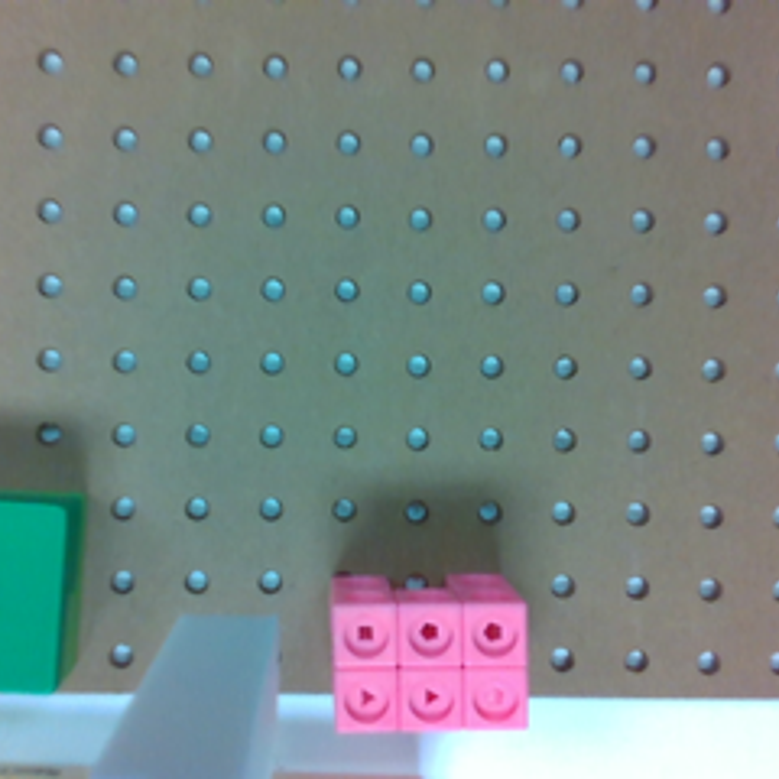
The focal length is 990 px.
Wider than 0.03 m? I mean the pink block at (365, 692). (yes/no) no
What distance is the pink block at (365, 692) from the camera at (m)? No need to be exact. 0.30
